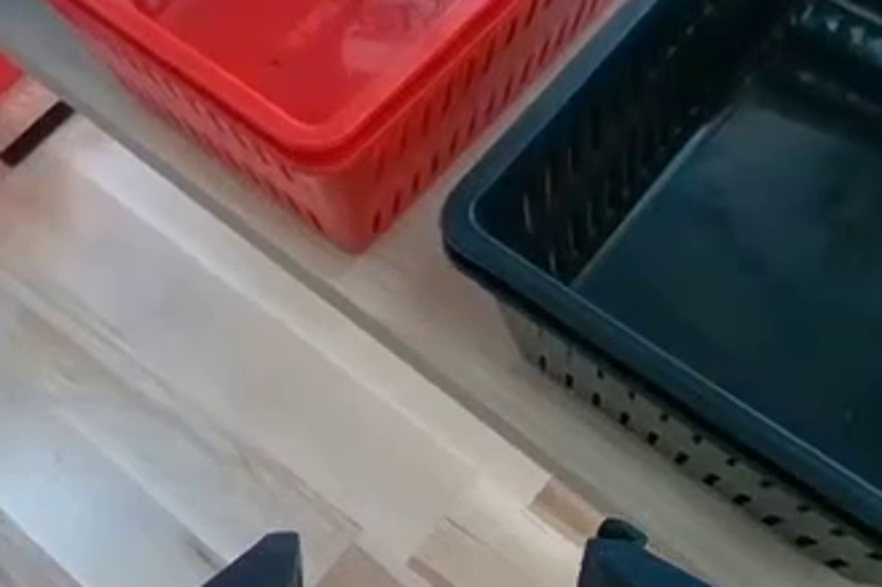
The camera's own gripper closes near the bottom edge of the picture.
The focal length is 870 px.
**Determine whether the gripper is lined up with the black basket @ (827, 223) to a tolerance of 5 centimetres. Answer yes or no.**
no

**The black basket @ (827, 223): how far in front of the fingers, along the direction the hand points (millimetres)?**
105 millimetres in the pointing direction.

